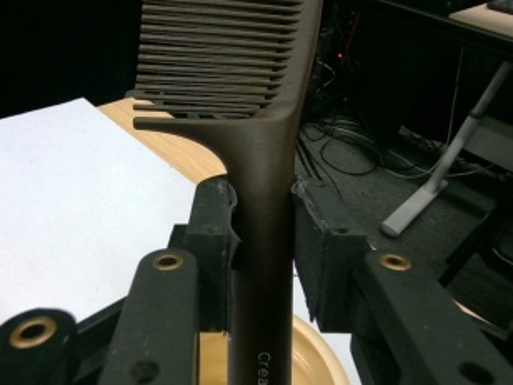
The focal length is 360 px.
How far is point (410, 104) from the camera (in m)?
1.41
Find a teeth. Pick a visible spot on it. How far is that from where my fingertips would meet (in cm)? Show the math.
Where the fingertips would meet: pixel (259, 205), depth ≈ 11.2 cm
Teeth: pixel (217, 30), depth ≈ 8.5 cm
Ahead = object depth - fingertip depth = 8.5 - 11.2 = -2.7 cm
Right of the fingertips ≈ -1.2 cm
Down from the fingertips ≈ -4.3 cm
Total distance = √(ahead² + right² + down²) = √((-2.7)² + (-1.2)² + (-4.3)²) = 5.2 cm
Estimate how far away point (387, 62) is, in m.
1.50
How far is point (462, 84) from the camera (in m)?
1.43
